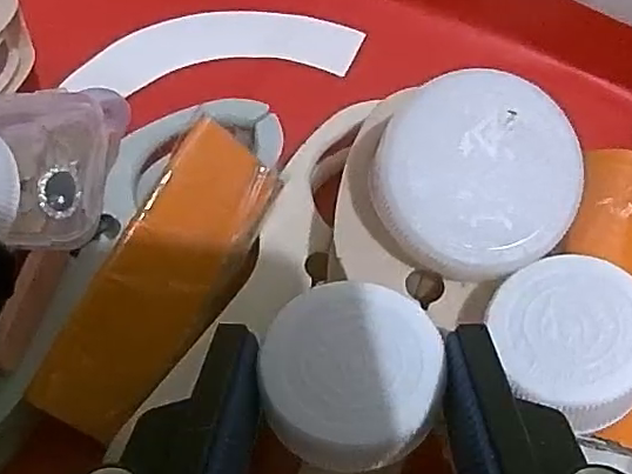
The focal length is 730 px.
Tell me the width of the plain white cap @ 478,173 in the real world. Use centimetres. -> Approximately 3.9cm
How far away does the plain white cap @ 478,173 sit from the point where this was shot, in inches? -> Approximately 5.1in
